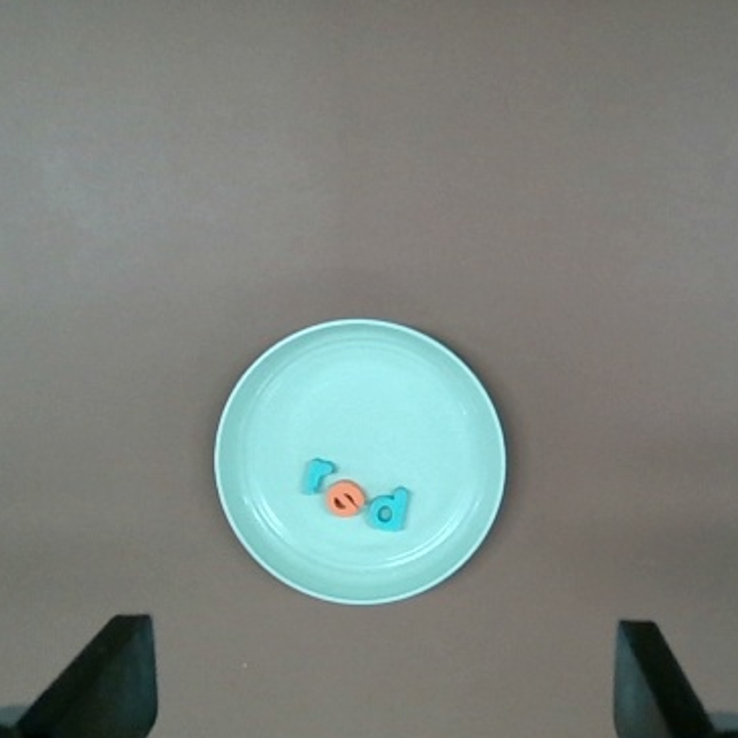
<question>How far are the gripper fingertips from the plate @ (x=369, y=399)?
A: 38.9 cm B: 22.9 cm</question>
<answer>A</answer>
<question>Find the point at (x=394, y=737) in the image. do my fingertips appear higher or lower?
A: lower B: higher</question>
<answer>B</answer>
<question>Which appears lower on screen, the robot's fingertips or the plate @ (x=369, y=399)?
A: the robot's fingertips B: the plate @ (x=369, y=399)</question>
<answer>A</answer>
